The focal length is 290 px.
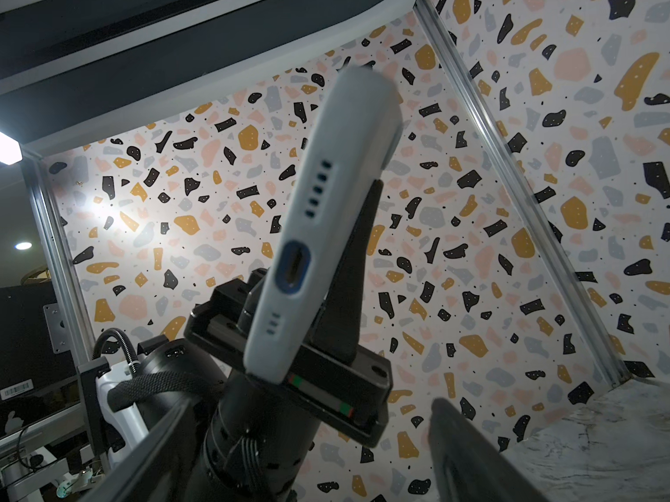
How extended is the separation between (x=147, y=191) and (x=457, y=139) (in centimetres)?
77.1

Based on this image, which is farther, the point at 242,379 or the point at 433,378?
the point at 433,378

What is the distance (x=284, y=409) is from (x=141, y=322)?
0.638 m

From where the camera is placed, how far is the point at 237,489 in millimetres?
145

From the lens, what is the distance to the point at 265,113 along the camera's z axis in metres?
0.747

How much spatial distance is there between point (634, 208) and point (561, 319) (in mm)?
266

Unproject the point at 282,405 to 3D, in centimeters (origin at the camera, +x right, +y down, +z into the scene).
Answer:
(-2.5, 6.7, 13.7)

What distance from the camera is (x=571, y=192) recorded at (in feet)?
2.107

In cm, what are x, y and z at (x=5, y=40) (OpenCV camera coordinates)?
(-166.3, -98.9, 134.6)

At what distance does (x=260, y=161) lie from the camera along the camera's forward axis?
724mm

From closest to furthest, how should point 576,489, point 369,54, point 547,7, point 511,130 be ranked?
point 576,489
point 547,7
point 511,130
point 369,54

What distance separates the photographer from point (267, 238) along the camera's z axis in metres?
0.692

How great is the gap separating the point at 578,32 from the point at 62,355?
1.221 m

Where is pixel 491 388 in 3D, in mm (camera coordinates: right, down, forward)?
(338, 280, 677)

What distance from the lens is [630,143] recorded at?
52.3 centimetres

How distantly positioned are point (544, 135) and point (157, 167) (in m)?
0.873

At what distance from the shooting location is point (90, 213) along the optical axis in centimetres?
64.5

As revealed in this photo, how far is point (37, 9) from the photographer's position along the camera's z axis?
4.309ft

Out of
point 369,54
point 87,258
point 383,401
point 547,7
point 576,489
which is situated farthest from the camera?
point 369,54

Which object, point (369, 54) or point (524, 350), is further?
point (369, 54)

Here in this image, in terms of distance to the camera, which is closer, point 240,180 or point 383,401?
point 383,401

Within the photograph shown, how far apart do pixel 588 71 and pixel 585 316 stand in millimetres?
462

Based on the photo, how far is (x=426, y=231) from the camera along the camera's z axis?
726 millimetres
